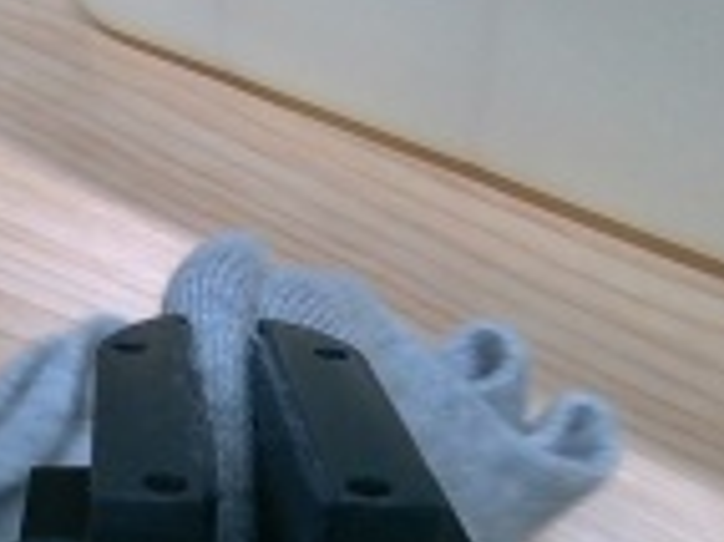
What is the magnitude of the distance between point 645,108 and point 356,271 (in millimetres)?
55

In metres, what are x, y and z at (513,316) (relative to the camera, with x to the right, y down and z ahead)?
(0.025, 0.009, 0.203)

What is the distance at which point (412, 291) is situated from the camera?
20.6cm

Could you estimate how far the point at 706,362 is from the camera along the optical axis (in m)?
0.199

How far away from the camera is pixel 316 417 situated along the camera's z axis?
85mm

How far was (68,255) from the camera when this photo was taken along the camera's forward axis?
0.208 m

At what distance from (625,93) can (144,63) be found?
10.7 cm

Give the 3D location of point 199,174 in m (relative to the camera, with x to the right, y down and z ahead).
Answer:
(-0.033, -0.019, 0.225)

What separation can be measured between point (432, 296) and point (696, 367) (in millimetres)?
45

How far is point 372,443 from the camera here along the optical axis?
0.082 m

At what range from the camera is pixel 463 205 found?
8.72 inches

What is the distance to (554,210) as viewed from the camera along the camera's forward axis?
0.726 ft

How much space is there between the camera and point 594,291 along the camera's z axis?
20.8 centimetres
